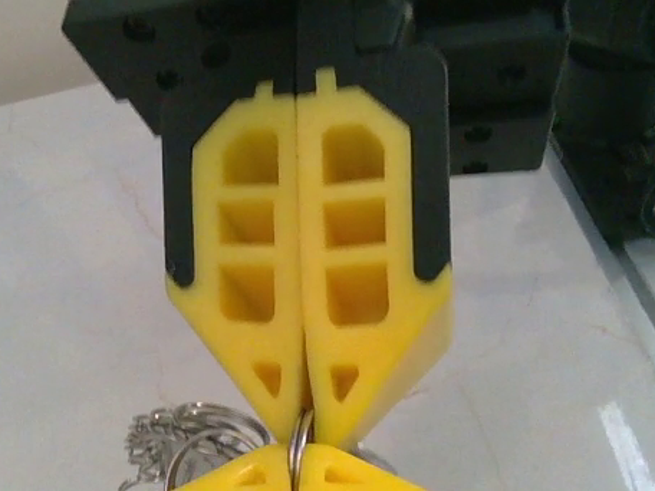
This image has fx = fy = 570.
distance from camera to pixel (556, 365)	30.2 cm.
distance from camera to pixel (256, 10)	11.2 cm.
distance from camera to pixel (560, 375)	29.8 cm.
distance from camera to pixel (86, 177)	49.9 cm.
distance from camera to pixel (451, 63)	12.5 cm.
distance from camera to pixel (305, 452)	8.5 cm.
